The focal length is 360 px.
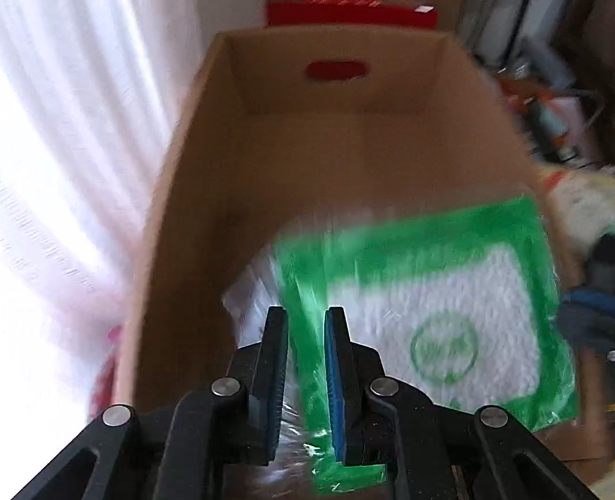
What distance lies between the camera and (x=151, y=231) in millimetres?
179

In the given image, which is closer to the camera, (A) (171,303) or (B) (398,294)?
(B) (398,294)

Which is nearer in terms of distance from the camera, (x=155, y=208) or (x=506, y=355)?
(x=506, y=355)

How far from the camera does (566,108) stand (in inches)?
26.68

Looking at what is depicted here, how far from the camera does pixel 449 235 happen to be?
0.157 metres

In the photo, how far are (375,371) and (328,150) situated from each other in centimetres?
29.5

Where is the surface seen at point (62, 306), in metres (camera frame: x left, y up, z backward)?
(0.254, -0.063, -0.304)

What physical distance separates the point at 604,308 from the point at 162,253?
222 millimetres

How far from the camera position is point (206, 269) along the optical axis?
0.249 meters

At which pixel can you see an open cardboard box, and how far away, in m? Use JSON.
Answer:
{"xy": [332, 145], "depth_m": 0.359}

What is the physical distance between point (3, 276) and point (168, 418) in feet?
0.839

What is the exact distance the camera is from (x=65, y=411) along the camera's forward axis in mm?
313

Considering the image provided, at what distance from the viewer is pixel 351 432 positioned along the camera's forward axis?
7.4cm

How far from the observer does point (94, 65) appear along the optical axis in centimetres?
18.0

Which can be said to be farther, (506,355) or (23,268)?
(23,268)

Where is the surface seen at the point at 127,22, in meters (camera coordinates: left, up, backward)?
(0.118, 0.145, -0.174)

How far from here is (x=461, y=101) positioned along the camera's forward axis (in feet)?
0.920

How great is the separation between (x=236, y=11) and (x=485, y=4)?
0.896m
